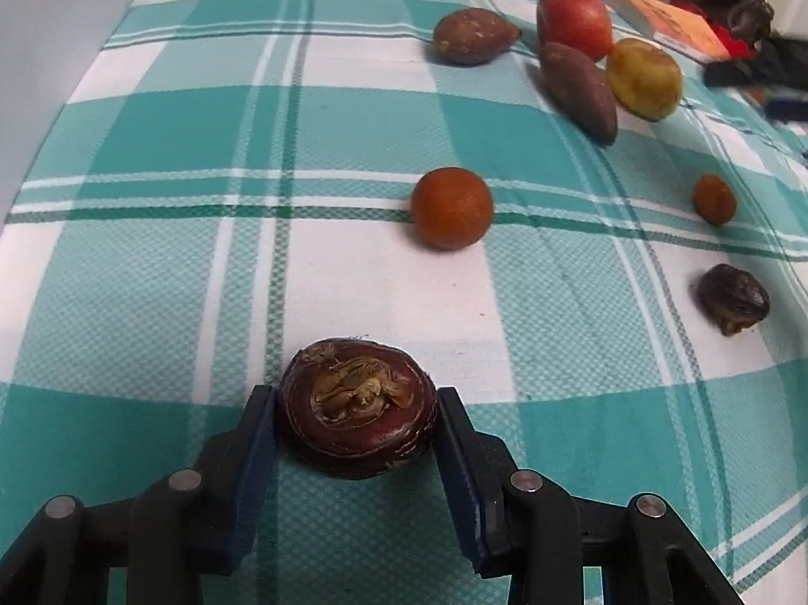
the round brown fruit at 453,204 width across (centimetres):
3.1
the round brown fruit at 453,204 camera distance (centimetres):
14.9
